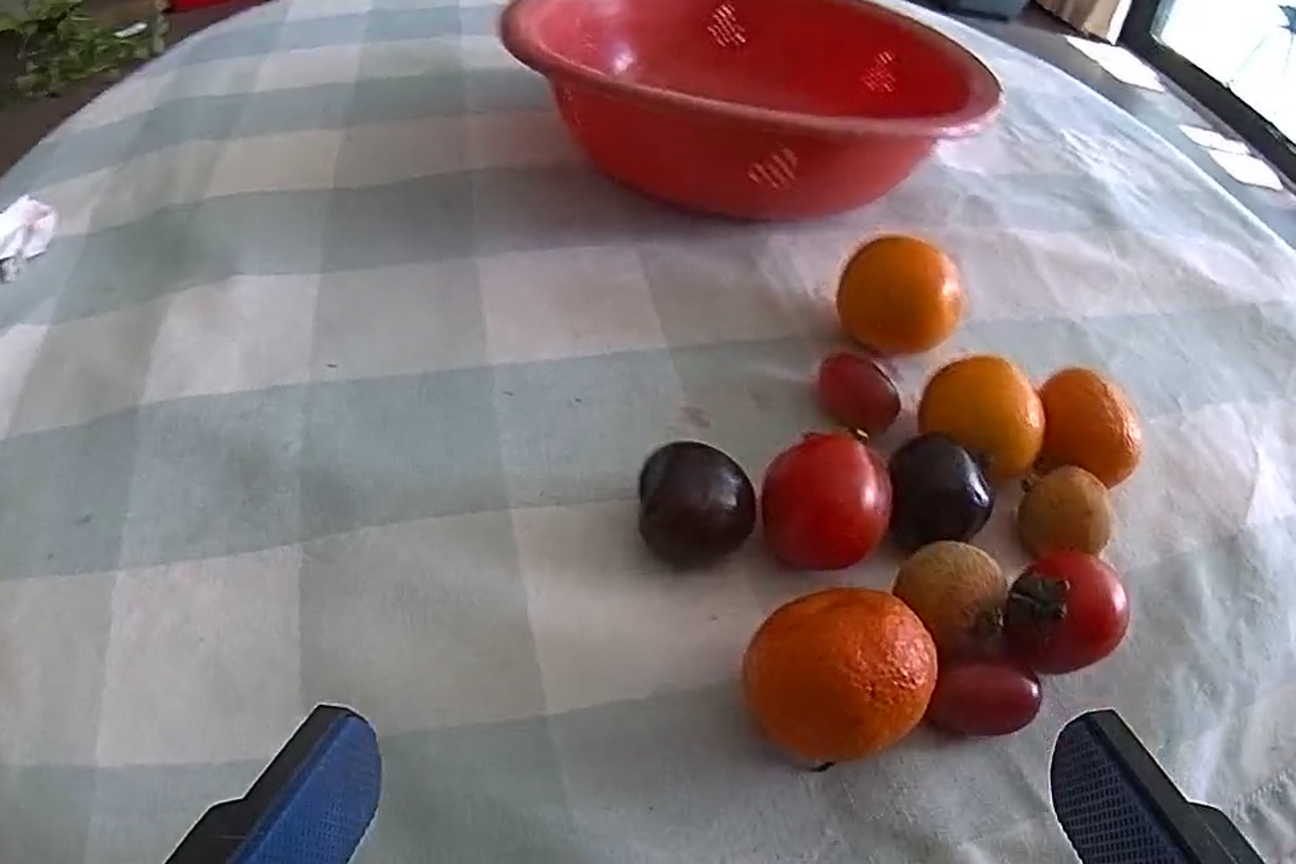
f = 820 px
### If the small red fruit at [860, 397] were dragged vertically to the bottom of the photo, would the bottom-right quarter contain it?
Yes

### Which side, right or left, should the arm veer to deliberately nudge the small red fruit at [860, 397]?
Right

